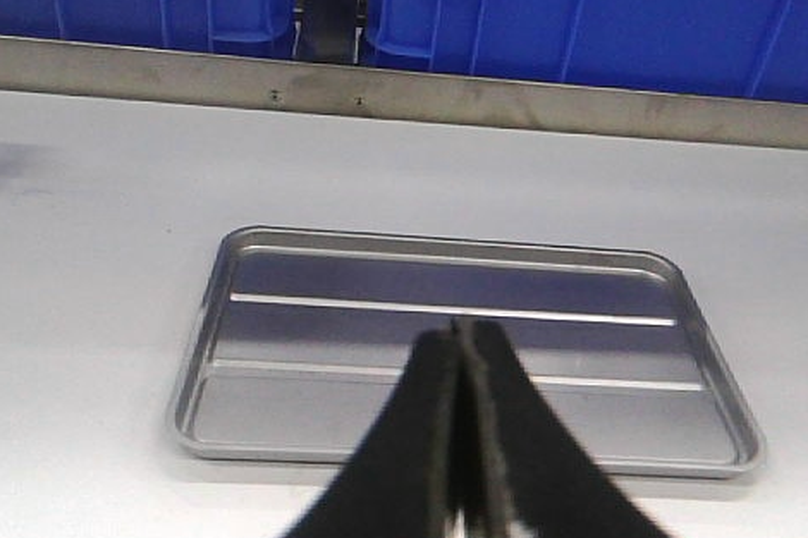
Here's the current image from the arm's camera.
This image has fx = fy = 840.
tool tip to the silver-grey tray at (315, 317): 28.6 cm
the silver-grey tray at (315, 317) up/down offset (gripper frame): 13.5 cm down
